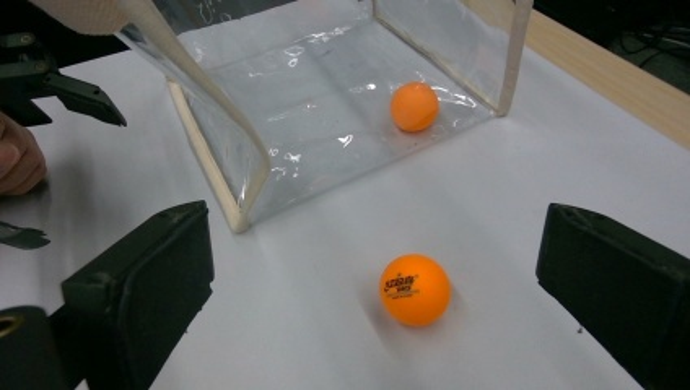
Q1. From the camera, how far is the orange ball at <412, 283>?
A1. About 186 mm.

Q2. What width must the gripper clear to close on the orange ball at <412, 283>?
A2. Approximately 37 mm.

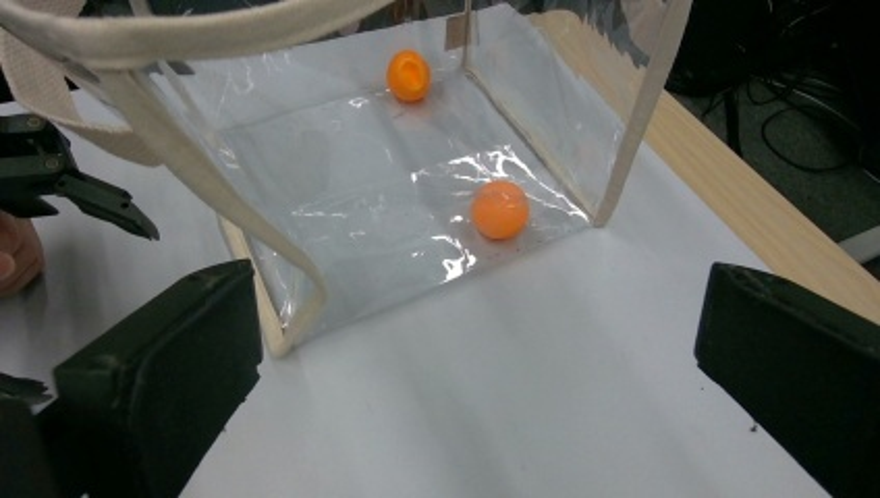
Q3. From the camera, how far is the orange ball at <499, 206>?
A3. About 301 mm.

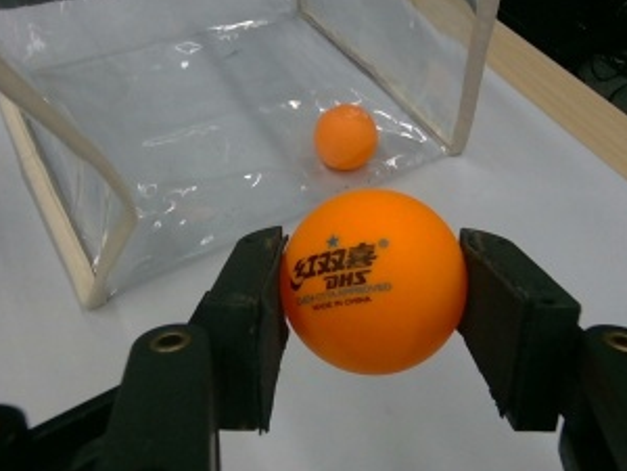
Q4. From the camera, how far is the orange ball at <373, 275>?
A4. About 69 mm.

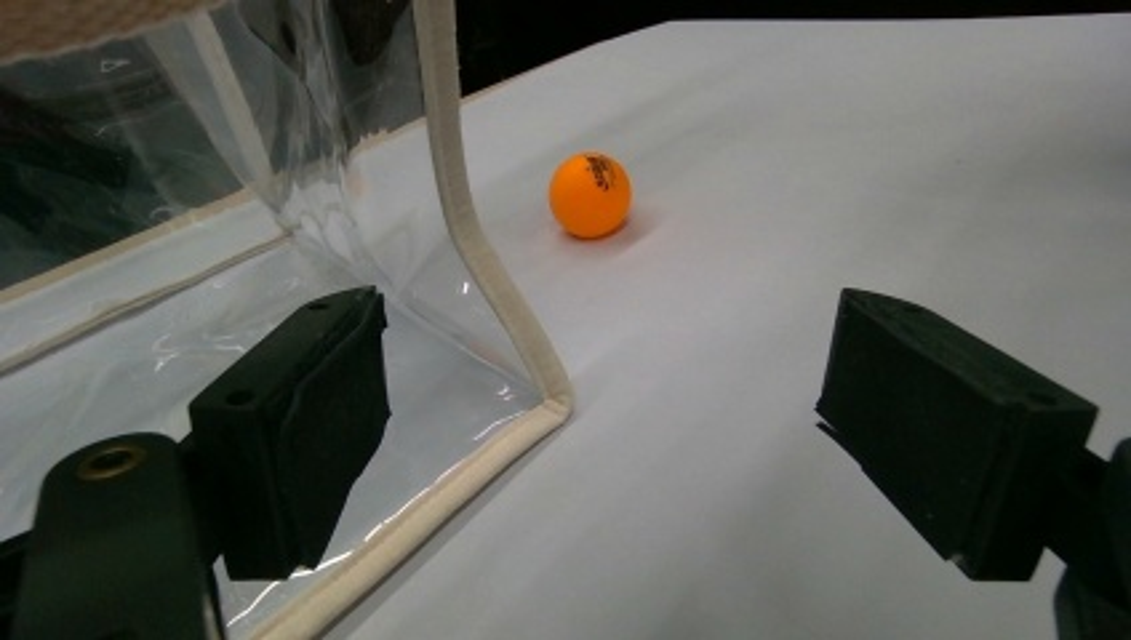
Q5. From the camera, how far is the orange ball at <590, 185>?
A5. About 265 mm.

